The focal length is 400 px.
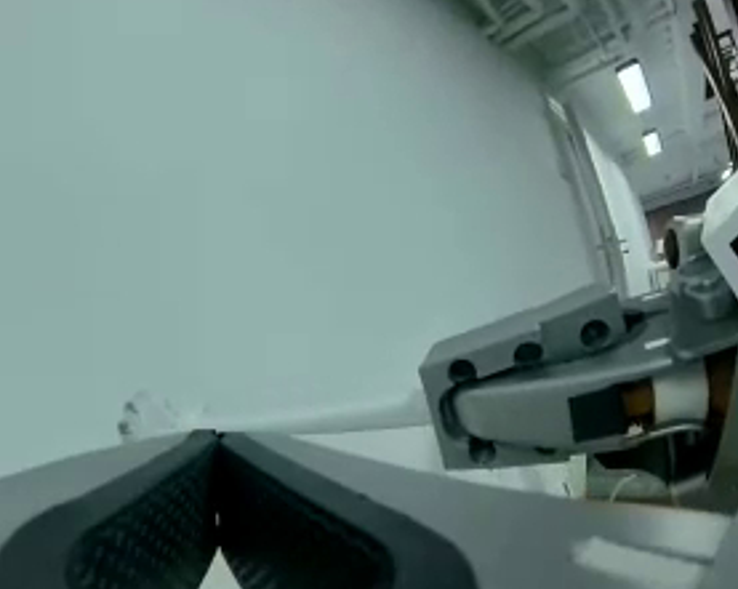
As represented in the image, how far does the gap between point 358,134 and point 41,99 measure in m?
0.700

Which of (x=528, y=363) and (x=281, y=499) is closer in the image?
(x=281, y=499)

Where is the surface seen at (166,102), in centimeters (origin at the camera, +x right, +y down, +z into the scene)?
(-31.5, -32.0, 55.3)

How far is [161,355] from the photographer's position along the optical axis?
0.495 m

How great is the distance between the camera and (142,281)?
1.597 ft

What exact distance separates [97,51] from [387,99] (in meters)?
0.788

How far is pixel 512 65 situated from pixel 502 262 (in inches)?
61.37

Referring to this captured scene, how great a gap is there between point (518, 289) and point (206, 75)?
1211mm

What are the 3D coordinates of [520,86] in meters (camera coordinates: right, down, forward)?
(0.941, -1.143, 2.253)

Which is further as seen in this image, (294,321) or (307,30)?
(307,30)

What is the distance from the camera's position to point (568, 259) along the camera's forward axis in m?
2.082

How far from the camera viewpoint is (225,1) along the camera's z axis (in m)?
0.694

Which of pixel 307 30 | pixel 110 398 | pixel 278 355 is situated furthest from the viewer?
pixel 307 30

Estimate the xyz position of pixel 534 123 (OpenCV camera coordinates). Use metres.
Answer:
(0.965, -0.902, 2.227)

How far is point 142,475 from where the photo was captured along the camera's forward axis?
0.249ft

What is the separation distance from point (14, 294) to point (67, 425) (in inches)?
7.00

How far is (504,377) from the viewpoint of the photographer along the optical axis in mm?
196

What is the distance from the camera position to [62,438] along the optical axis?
0.378 m

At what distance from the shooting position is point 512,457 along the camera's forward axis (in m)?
0.186

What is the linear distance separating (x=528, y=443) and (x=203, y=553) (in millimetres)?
136

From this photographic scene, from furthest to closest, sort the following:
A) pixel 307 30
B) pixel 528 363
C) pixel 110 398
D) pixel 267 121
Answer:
pixel 307 30, pixel 267 121, pixel 110 398, pixel 528 363

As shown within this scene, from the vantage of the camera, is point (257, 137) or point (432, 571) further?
point (257, 137)

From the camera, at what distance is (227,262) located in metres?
0.601
